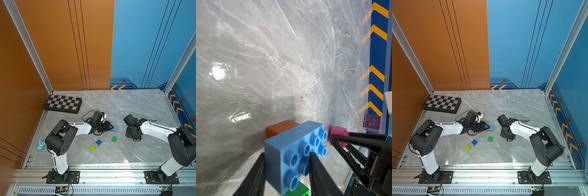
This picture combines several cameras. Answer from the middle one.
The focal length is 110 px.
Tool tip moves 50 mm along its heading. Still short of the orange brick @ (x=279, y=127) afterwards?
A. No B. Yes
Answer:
A.
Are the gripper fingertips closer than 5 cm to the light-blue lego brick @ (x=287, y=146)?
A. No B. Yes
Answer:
B.
